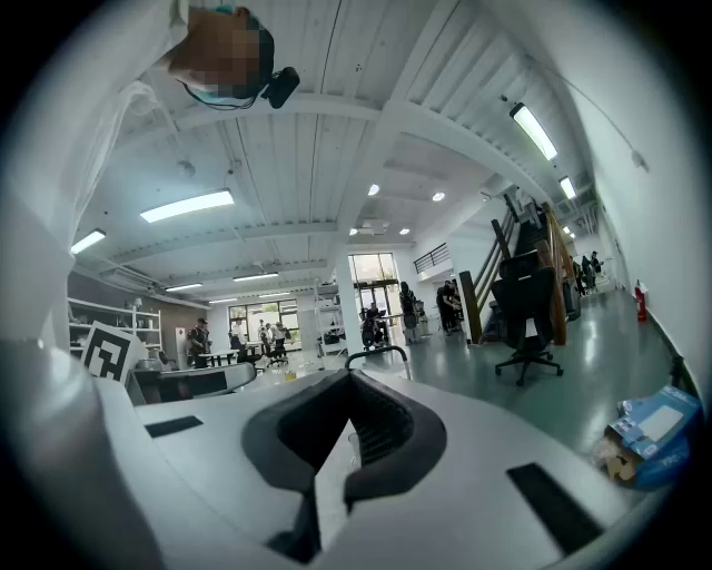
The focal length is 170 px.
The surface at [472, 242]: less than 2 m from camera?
No
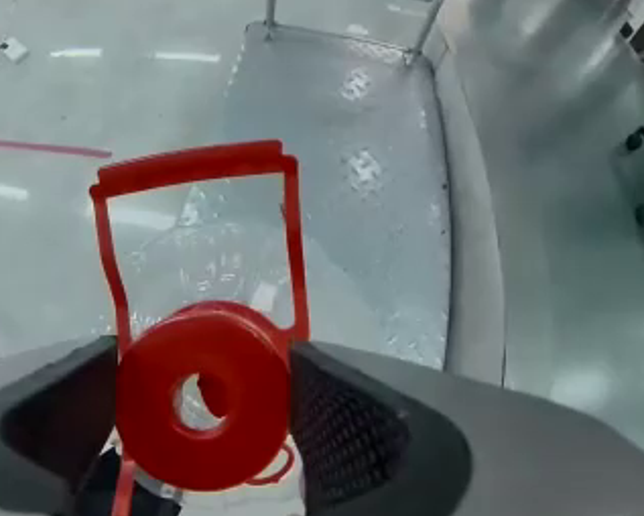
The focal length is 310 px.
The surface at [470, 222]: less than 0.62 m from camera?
No
